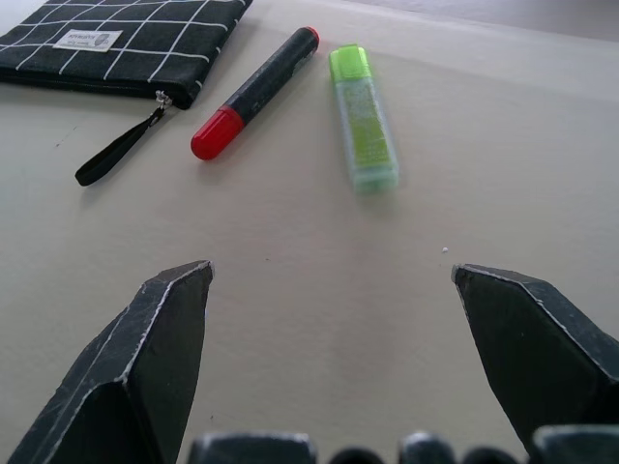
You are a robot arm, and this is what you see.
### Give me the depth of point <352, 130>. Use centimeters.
About 19.9 centimetres from the camera.

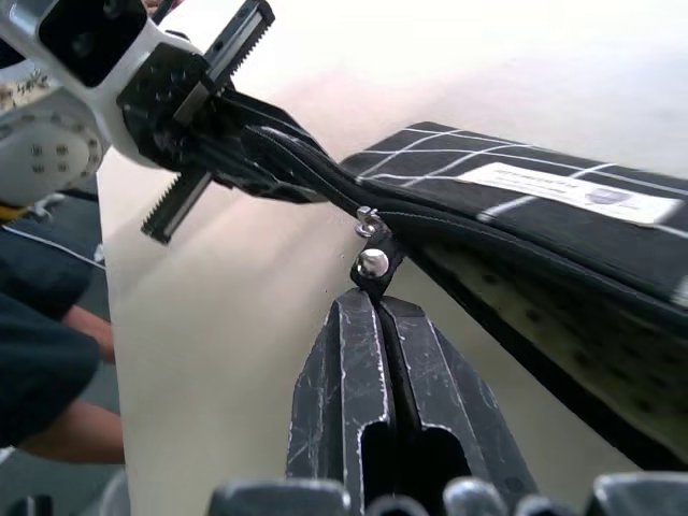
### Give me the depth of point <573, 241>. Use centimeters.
About 9.1 centimetres from the camera.

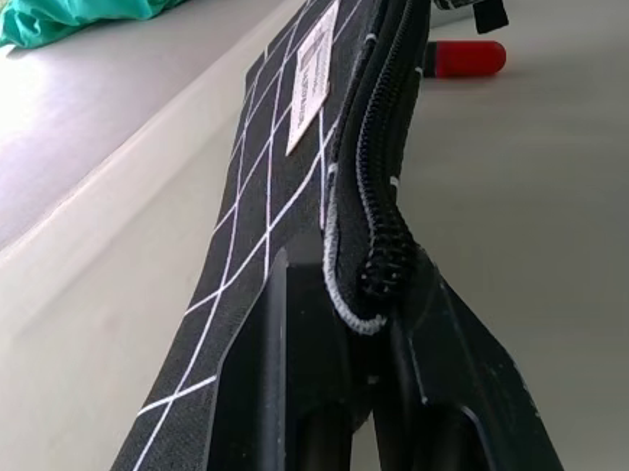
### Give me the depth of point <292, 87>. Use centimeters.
About 18.0 centimetres from the camera.

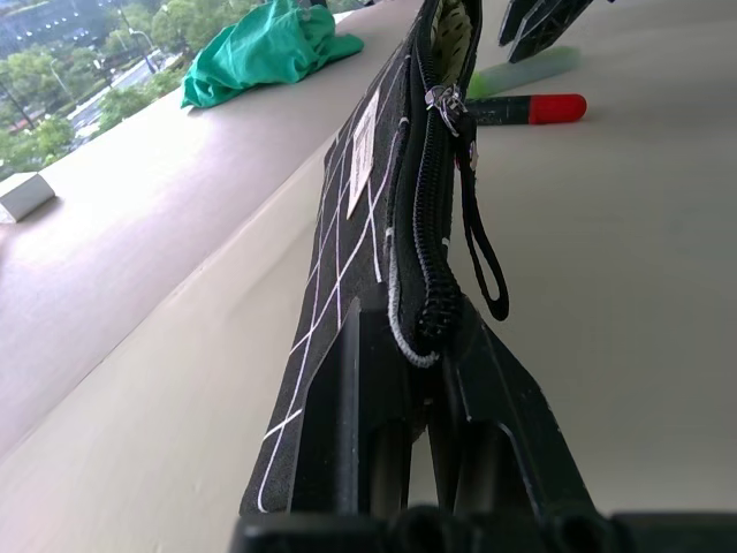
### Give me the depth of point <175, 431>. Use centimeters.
About 17.0 centimetres from the camera.

